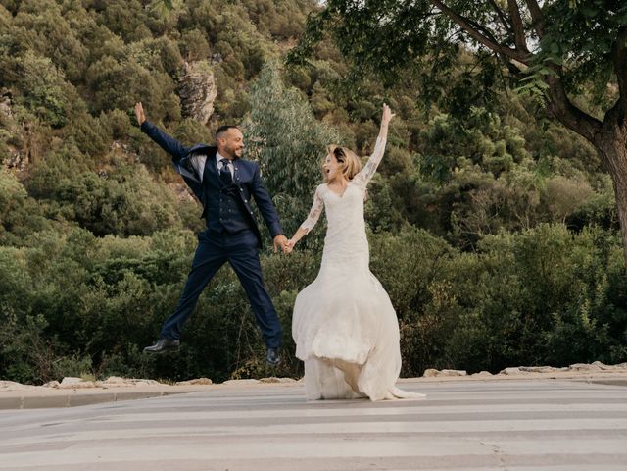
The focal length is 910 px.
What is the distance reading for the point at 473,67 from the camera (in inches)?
759

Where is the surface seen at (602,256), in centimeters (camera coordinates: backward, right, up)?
(-1733, 548, -40)

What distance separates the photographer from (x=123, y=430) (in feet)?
21.0

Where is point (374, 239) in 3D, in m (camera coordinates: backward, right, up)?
(-20.23, 1.35, -0.10)

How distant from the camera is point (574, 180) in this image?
5488 cm

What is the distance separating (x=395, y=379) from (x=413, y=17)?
451 inches

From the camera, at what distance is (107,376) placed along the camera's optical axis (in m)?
17.2

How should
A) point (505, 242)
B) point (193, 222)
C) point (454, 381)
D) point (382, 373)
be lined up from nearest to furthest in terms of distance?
point (382, 373) → point (454, 381) → point (505, 242) → point (193, 222)

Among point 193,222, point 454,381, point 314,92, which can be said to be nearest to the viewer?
point 454,381

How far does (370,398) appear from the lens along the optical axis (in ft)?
26.8

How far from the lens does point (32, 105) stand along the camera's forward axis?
6544 cm

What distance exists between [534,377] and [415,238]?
8.05 metres

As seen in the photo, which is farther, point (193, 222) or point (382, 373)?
point (193, 222)

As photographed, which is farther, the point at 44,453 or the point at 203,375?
the point at 203,375

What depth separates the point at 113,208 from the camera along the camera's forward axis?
186 feet

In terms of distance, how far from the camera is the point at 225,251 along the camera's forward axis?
30.9 ft

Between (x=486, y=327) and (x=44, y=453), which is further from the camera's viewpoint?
(x=486, y=327)

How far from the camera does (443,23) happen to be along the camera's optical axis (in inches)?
747

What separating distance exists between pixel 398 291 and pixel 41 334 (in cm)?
731

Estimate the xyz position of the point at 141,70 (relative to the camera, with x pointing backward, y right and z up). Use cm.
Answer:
(-7075, -1330, 1277)

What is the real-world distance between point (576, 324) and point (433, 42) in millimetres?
6855

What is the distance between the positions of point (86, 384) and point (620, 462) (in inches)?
377

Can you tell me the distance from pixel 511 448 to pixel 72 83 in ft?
232
